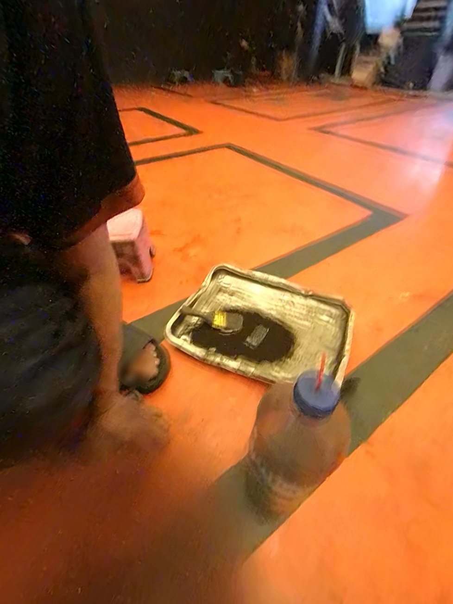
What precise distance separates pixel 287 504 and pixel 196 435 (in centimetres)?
18.0

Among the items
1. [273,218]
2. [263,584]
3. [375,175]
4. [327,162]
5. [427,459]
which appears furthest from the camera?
[327,162]

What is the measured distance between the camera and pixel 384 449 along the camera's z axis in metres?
0.446

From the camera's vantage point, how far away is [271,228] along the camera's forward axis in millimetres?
1015

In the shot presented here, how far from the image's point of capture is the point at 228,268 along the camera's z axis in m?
0.724

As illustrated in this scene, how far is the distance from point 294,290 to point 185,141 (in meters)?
1.862

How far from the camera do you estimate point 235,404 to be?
51.1cm

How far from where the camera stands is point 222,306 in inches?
26.94

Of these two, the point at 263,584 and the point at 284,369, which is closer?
the point at 263,584

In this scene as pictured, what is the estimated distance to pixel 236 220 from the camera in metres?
1.018

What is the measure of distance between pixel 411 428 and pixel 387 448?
0.058 metres

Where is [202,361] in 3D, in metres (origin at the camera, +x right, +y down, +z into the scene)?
(-0.050, 0.124, 0.542)

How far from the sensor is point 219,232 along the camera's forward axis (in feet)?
3.304

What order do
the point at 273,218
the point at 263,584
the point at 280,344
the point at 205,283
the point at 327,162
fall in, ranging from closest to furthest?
the point at 263,584, the point at 280,344, the point at 205,283, the point at 273,218, the point at 327,162

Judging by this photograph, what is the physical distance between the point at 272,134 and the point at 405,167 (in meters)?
1.062

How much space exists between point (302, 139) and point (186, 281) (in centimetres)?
186.6

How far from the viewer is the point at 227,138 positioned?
7.429 feet

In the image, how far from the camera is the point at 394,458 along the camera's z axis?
434mm

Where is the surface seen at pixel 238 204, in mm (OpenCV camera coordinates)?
(54, -430, 1140)

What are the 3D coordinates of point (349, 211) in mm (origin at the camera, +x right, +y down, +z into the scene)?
(504, -370, 1058)

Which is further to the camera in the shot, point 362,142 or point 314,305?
point 362,142

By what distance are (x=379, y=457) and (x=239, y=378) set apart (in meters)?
0.276

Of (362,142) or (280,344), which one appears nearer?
(280,344)
